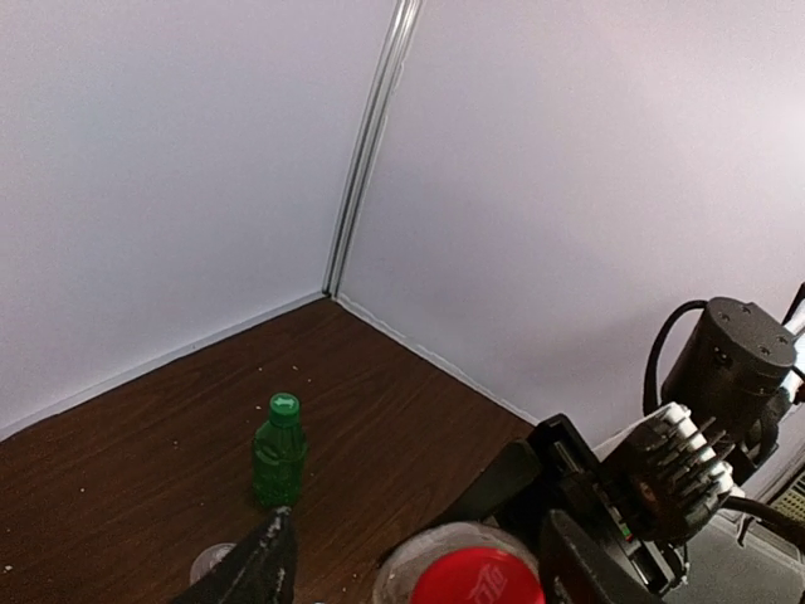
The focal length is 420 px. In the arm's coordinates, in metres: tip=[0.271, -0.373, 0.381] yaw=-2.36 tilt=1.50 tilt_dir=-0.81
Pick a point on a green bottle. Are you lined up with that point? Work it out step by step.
Green bottle: pixel (279, 453)
Going straight down, the gripper lands: below the picture
Error right in the picture ≈ -0.073 m
Error up in the picture ≈ 0.226 m
Picture right, in the arm's axes = (cos(yaw), sin(yaw)) = (cos(-2.36), sin(-2.36)) = (-0.710, -0.704)
Picture up, in the arm's axes = (-sin(yaw), cos(yaw)) = (0.704, -0.710)
Move = error right × picture right + error up × picture up = -0.073 × (-0.710, -0.704) + 0.226 × (0.704, -0.710) = (0.211, -0.109) m
New position = tip + move = (0.271, -0.373) + (0.211, -0.109) = (0.482, -0.482) m
Length of the move = √(0.211² + (-0.109)²) = 0.237 m
Lined up (within 0.02 m)? 0.237 ≥ 0.02, so no
